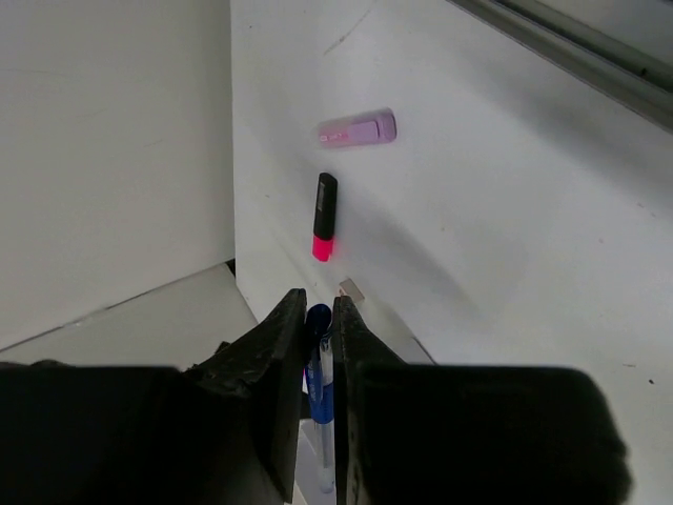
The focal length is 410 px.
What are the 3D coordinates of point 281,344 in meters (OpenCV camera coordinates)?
(-0.013, 0.020, 0.096)

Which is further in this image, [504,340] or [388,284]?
[388,284]

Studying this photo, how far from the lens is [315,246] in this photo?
1.571 ft

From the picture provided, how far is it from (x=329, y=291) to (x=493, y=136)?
314mm

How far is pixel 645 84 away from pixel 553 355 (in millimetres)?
167

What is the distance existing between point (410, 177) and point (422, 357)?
0.561ft

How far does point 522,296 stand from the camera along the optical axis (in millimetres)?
277

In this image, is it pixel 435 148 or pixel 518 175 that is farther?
pixel 435 148

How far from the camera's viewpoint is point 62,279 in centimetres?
73.4

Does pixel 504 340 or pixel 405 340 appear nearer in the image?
pixel 504 340

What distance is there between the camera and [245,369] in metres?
0.079

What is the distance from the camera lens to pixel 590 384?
3.3cm

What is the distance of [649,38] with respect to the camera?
0.177m

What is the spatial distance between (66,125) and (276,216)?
12.18 inches

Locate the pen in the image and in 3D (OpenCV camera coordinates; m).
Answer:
[319, 363], at (-0.006, 0.037, 0.143)

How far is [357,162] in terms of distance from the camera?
1.268 ft

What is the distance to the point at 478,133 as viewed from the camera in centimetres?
26.4

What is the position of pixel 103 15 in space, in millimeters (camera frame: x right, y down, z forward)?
(-282, -292, 495)
